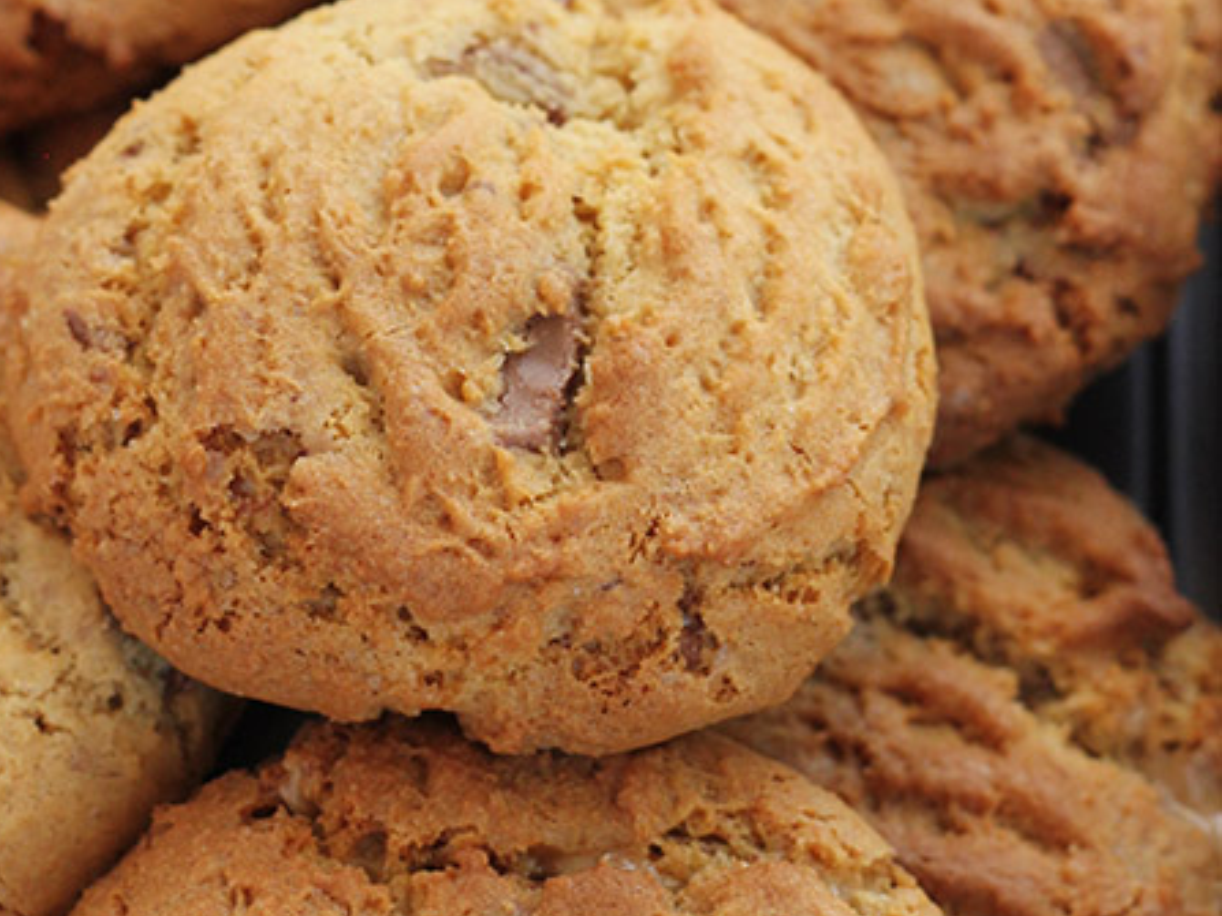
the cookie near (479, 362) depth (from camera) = 29.9 cm
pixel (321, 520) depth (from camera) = 29.5 cm
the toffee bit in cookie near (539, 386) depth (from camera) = 30.0 cm
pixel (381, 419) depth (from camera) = 29.8 cm
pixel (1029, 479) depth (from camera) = 35.4 cm
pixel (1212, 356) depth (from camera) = 38.9 cm
